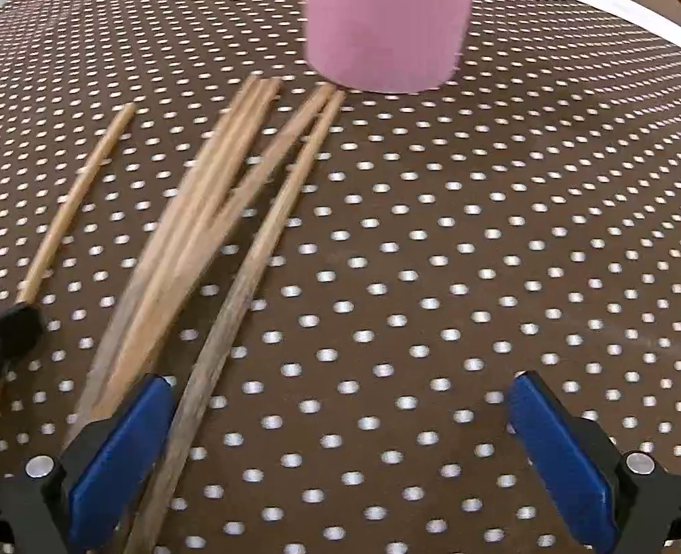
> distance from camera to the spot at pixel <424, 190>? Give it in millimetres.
151 millimetres
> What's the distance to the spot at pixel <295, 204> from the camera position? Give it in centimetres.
14.8 centimetres
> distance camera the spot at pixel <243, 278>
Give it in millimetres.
131 millimetres
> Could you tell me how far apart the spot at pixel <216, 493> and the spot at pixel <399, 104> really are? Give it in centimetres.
16.8 centimetres
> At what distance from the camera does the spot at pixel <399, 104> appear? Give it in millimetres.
177 millimetres
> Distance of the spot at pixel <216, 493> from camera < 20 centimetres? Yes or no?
yes
